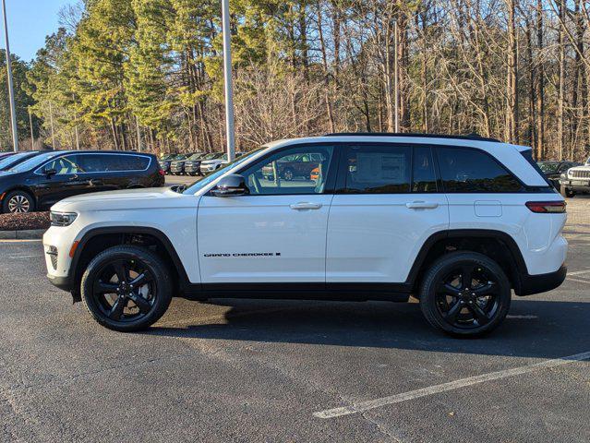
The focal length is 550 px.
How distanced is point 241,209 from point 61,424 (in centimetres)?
229

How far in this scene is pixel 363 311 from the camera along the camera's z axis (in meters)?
6.16

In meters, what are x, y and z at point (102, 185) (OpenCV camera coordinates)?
(-4.82, -0.91, 13.68)

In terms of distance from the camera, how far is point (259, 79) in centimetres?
2789

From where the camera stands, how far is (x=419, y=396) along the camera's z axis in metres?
3.88

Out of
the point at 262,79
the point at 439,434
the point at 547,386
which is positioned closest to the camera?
the point at 439,434

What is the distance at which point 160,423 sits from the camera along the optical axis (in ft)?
11.4

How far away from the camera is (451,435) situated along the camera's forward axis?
3.34 metres

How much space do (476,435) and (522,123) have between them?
41819 millimetres

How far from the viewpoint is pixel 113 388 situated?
398cm

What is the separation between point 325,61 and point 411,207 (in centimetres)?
3533

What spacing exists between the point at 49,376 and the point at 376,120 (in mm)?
50029

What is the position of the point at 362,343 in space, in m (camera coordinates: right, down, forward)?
(0.61, 1.12, 4.99)

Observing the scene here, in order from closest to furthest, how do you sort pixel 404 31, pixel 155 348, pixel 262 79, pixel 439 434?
1. pixel 439 434
2. pixel 155 348
3. pixel 262 79
4. pixel 404 31

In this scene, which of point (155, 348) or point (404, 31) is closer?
point (155, 348)

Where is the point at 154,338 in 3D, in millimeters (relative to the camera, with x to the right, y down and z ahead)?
(-1311, 1091, 5113)

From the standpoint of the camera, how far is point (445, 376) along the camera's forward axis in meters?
4.26

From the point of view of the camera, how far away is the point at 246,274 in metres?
5.06

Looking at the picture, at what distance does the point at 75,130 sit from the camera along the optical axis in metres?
71.1

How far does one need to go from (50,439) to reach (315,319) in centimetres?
305

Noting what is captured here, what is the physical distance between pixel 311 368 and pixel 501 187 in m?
2.45

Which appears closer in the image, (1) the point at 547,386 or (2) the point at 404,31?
(1) the point at 547,386
